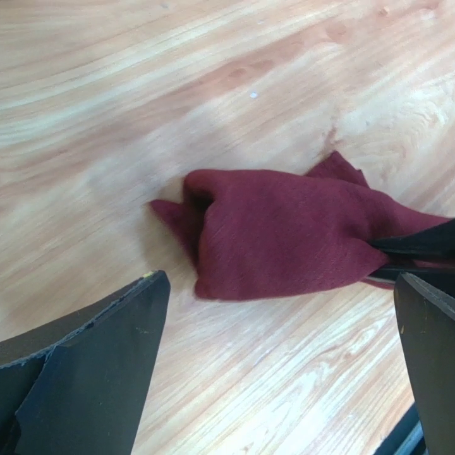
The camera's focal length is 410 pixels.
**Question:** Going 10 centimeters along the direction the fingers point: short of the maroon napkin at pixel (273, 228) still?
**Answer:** Nope

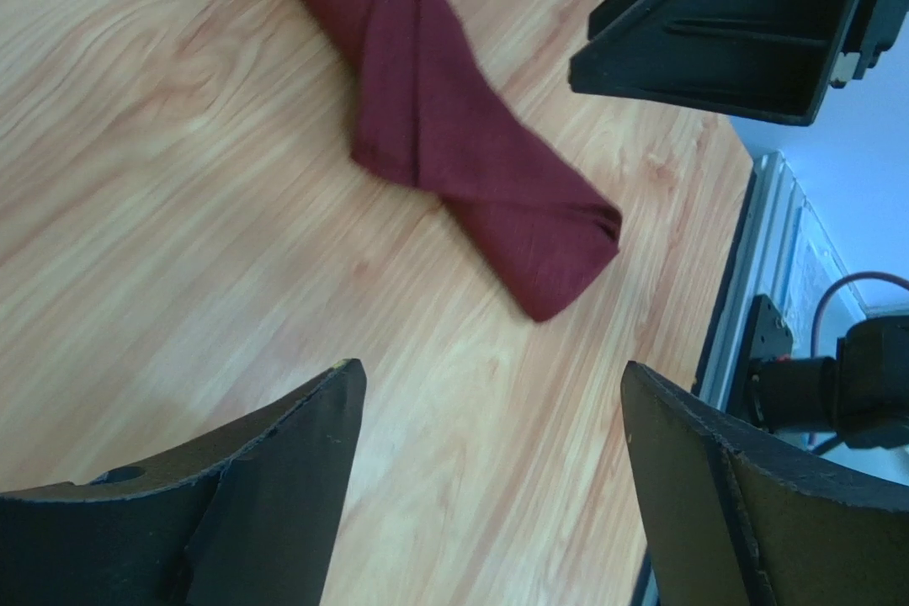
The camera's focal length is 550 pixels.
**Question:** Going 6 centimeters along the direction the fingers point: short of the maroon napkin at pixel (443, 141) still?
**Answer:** Yep

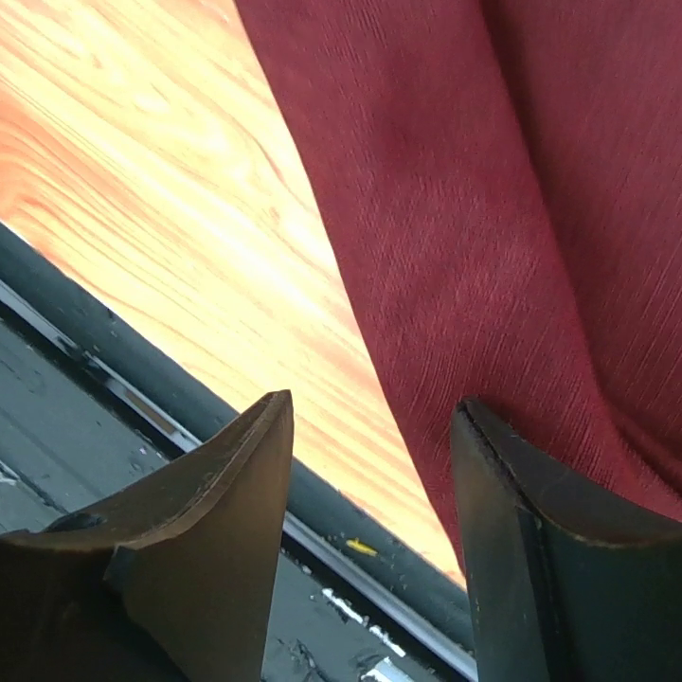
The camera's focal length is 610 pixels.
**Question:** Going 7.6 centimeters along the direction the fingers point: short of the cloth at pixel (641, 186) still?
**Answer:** Nope

